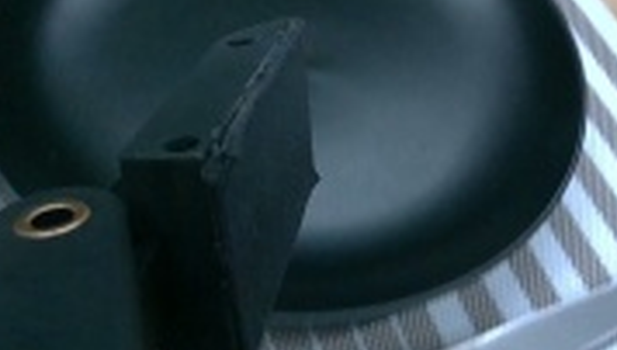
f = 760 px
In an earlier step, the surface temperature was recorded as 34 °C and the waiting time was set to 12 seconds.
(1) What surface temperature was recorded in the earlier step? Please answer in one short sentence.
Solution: The recorded surface temperature was 34 °C.
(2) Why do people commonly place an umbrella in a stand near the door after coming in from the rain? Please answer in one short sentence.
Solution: They do so to keep the dripping water from wetting the floor.
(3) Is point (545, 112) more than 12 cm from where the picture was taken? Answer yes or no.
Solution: yes
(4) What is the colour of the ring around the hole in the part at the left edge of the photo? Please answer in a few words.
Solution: Gold or brass-coloured
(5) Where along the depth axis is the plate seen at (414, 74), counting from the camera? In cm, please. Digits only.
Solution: 29.3
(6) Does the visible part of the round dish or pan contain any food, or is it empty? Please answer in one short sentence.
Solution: The visible part of the round dish or pan is empty.
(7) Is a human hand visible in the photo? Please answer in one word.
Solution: No
